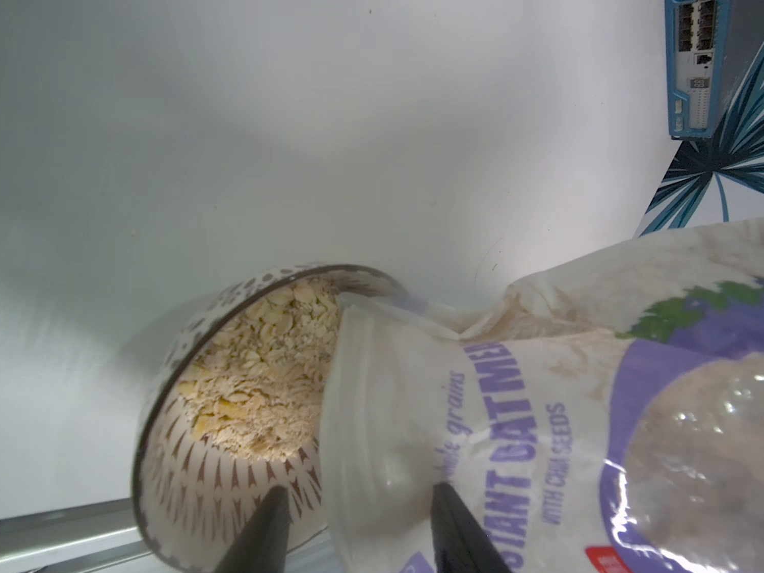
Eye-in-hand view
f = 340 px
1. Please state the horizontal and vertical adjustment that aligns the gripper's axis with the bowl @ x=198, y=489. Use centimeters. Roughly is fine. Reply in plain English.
The sideways and vertical offset from the gripper's axis to the bowl @ x=198, y=489 is 6 centimeters to the left and 3 centimeters down.
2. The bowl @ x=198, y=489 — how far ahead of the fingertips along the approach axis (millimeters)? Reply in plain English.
The fingertips would draw even with the bowl @ x=198, y=489 after a forward move of 24 millimeters.
